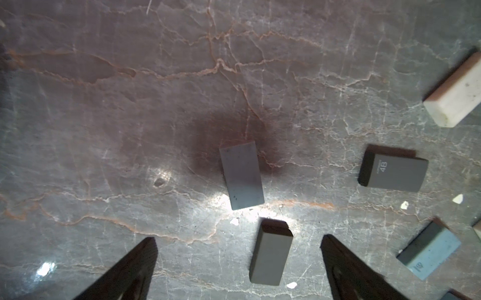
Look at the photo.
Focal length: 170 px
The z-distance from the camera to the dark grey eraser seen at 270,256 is 5.2 in.
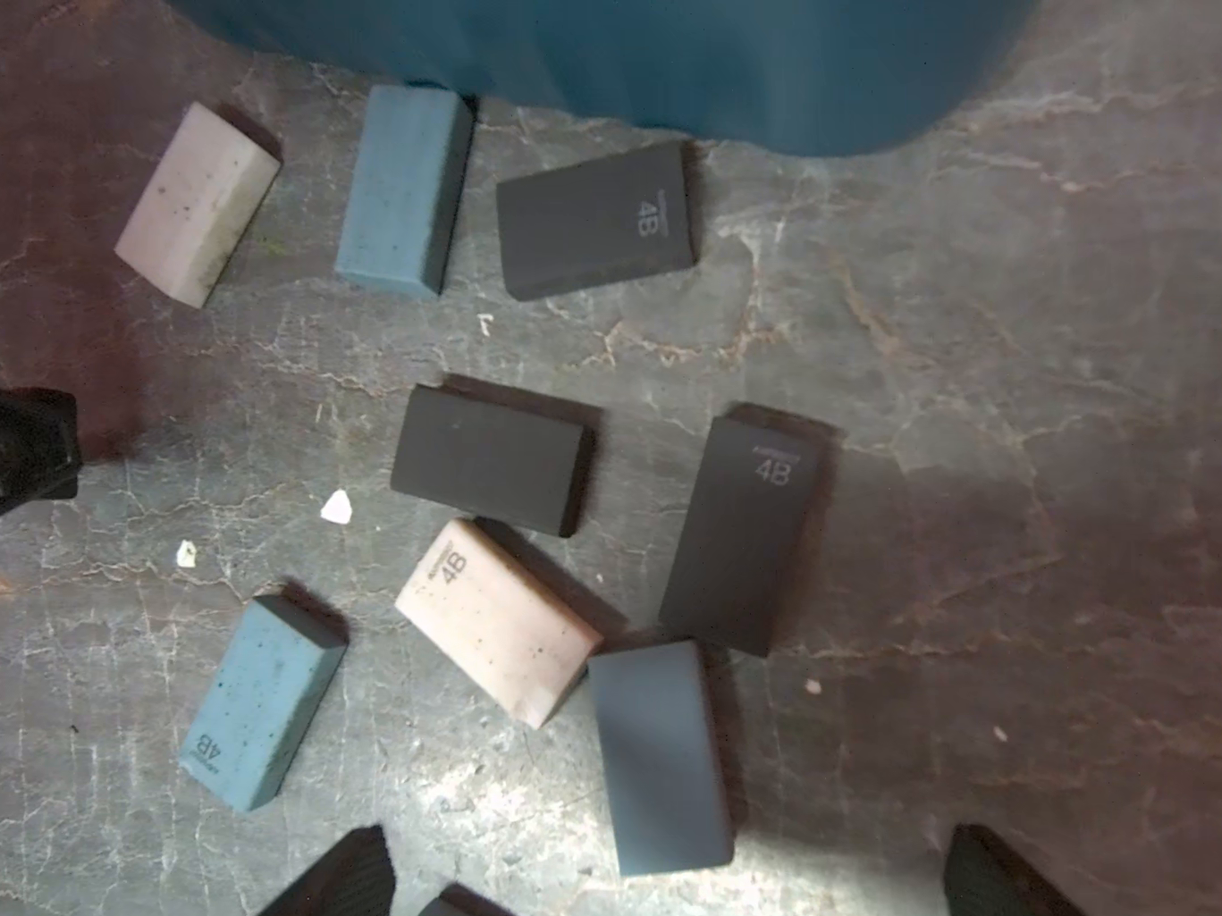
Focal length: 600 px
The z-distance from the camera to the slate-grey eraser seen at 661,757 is 5.1 in.
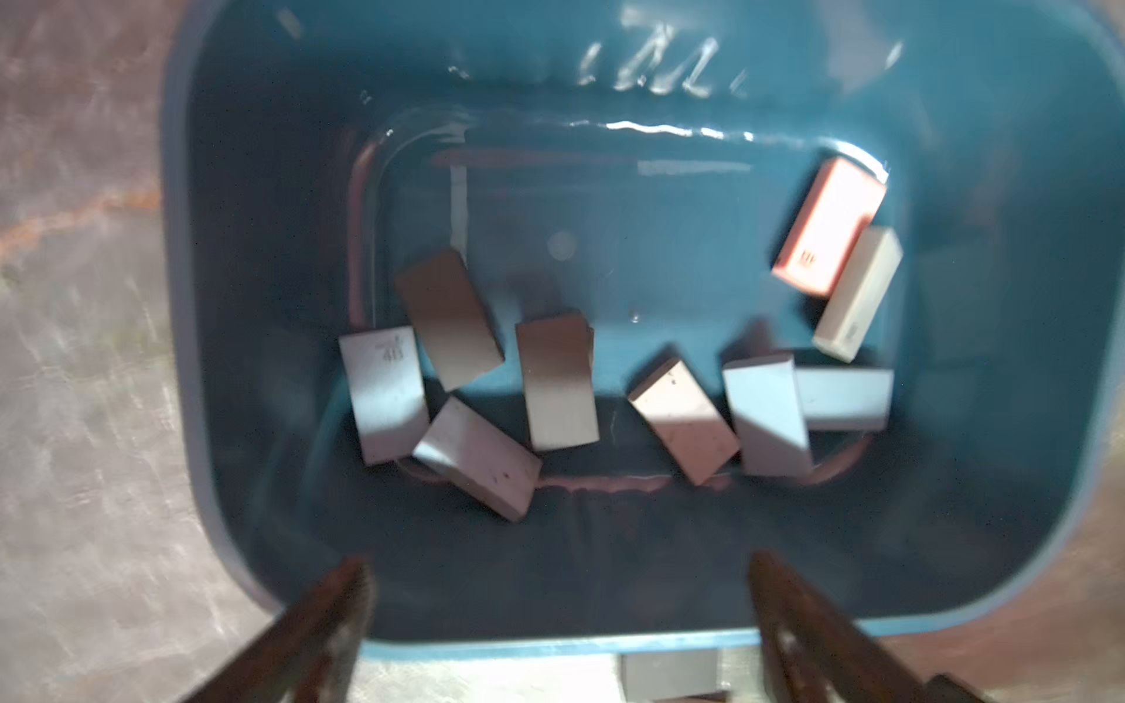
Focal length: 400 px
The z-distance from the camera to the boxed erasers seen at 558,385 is 5.5 in.
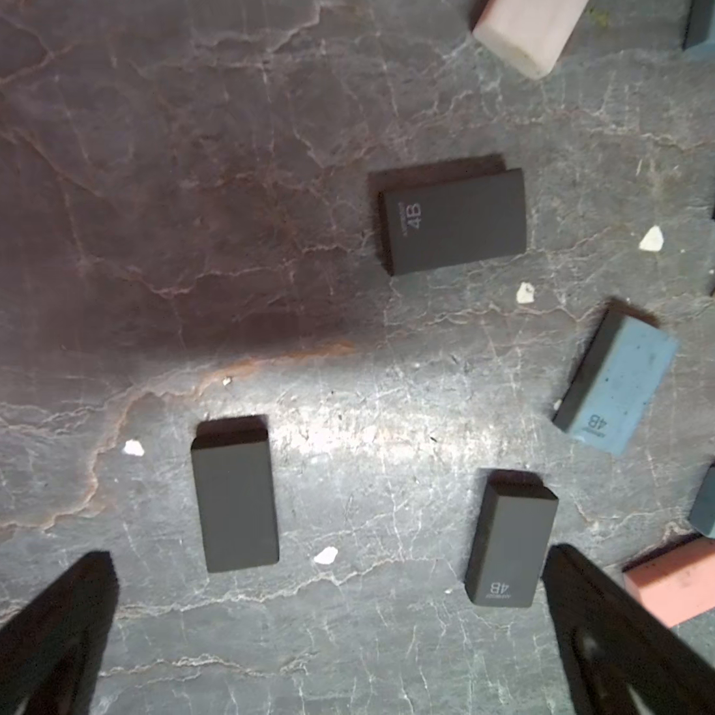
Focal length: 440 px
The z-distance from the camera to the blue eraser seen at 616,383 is 6.0 in.
